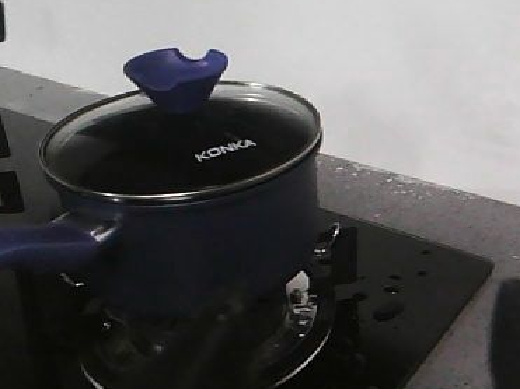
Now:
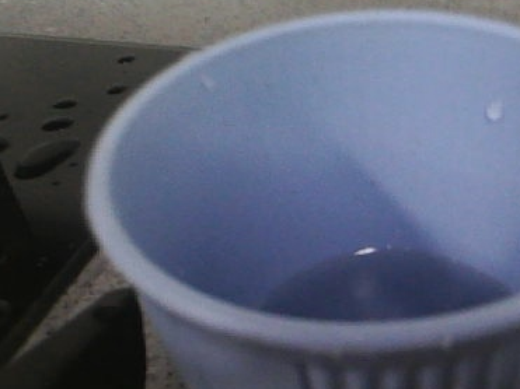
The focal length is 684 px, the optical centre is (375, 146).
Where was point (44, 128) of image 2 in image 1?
[384, 290]
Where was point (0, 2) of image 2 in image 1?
[346, 188]
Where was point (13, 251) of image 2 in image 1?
[377, 364]
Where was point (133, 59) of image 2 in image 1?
[430, 252]
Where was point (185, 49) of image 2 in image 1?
[460, 250]
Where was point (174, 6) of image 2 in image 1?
[450, 211]
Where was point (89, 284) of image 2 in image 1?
out of view
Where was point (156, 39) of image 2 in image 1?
[440, 236]
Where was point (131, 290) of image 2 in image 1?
on the gripper
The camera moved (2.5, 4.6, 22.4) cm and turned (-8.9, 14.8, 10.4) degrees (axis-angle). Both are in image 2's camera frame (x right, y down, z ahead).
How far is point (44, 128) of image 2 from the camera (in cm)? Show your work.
In image 1: (384, 290)
Lens distortion: small
Without the rotation = (384, 290) rotated by (8.9, -14.8, -10.4) degrees = (223, 196)
Shift in x = 223 − 44 = 179 px
Pixels from centre = 223 − 375 = -152 px
Depth = (focal length × move right − pixels from centre × move ahead) / shift = (684 × 2.5 − (-152) × 22.4) / 179 = (1710 − (-3404.8)) / 179 = 5114.8 / 179 = 28.6 cm
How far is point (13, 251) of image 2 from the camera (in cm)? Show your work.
In image 1: (377, 364)
Lens distortion: small
Without the rotation = (377, 364) rotated by (8.9, -14.8, -10.4) degrees = (230, 268)
Shift in x = 230 − 13 = 217 px
Pixels from centre = 230 − 375 = -145 px
Depth = (focal length × move right − pixels from centre × move ahead) / shift = (684 × 2.5 − (-145) × 22.4) / 217 = (1710 − (-3248)) / 217 = 4958 / 217 = 22.8 cm
